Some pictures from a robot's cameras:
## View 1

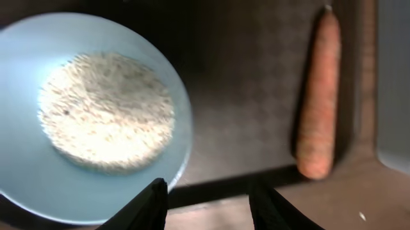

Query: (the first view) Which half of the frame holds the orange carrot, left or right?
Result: Right
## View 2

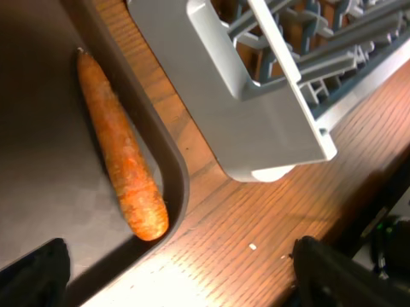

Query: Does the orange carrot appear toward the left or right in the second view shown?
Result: Left
